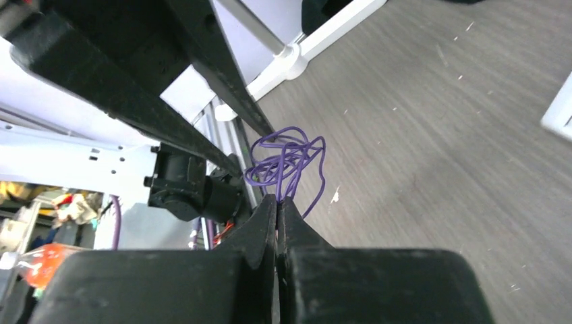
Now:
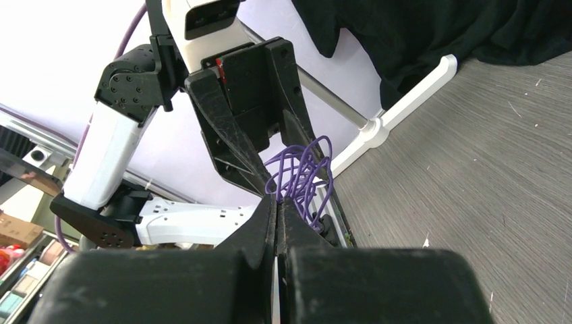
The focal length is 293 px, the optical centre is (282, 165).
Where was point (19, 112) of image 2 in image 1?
out of view
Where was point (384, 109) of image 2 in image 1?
[305, 34]
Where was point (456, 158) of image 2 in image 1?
[376, 104]
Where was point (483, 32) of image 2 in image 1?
out of view
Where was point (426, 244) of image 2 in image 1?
[335, 198]
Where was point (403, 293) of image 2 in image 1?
on the gripper
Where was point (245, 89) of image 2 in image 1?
moved
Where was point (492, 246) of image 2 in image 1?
[400, 206]
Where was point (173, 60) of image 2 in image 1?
out of view
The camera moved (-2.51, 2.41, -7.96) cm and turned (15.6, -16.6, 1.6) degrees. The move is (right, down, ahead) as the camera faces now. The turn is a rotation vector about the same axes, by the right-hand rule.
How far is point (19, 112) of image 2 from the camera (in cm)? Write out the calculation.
Same point in image 1: out of view, so can't triangulate
Depth ≈ 66.0 cm
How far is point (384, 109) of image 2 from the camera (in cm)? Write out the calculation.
Same point in image 1: (305, 34)
Lens distortion: small
Corrected for the turn = (305, 34) rotated by (-15.6, 16.6, -1.6) degrees = (387, 115)
Parallax in y = 115 − 109 = 6 px, too small to triangulate
Depth ≈ 61.6 cm
